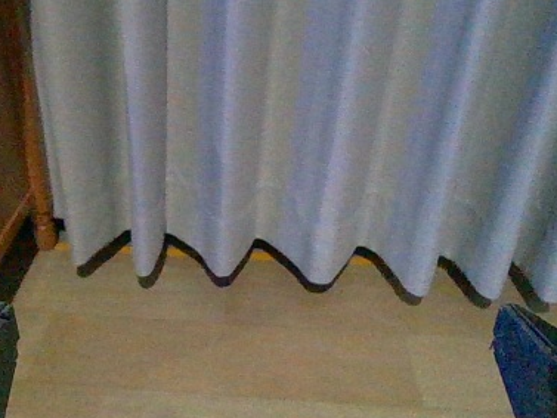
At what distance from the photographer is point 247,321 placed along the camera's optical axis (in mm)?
864

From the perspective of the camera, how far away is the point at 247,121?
78.8 cm

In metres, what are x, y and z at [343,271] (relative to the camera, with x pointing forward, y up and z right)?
(0.979, -0.100, 0.103)

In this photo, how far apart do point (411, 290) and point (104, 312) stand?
46.4cm

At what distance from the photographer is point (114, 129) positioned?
2.792 feet

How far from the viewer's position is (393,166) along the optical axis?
0.851 metres

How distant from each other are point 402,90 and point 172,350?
1.517 feet

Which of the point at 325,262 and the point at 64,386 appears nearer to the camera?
the point at 64,386

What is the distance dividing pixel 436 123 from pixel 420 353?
315 millimetres

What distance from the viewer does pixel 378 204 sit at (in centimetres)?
89.1

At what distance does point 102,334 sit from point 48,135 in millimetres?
303

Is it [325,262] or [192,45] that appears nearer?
[192,45]

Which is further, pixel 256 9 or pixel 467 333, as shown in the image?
pixel 467 333

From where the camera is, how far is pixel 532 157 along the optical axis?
82.9 cm

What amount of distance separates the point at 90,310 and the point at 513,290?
65.2 centimetres

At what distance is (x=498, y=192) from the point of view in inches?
34.71

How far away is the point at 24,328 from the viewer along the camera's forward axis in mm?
809

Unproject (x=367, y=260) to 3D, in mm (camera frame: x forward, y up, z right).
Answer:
(1006, -85, 144)

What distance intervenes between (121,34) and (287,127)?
10.22 inches

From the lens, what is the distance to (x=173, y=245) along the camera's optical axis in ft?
3.275

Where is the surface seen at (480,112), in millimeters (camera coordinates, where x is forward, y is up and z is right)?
(790, 124, 258)
